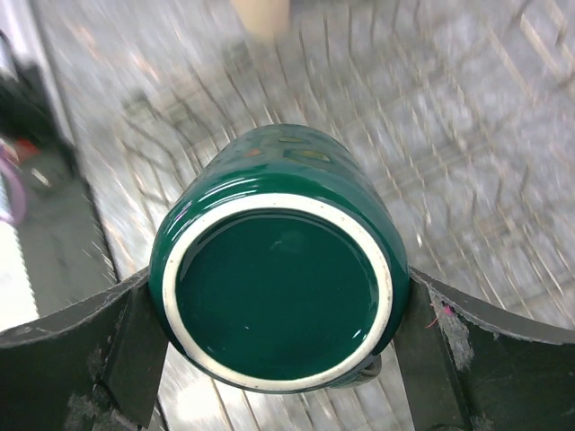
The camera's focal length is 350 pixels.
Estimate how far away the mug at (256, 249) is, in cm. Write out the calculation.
Physical size ≈ 7.8 cm
Edge pixels: (169, 212), (403, 313)
Size in the image = √((403 - 169)² + (313 - 212)²) = 255 px
Distance from the camera = focal length · physical size / size in the image = 350 · 7.8 / 255 = 10.7 cm
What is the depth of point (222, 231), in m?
0.099
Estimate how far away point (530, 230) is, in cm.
37.9
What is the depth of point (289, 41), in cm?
46.0
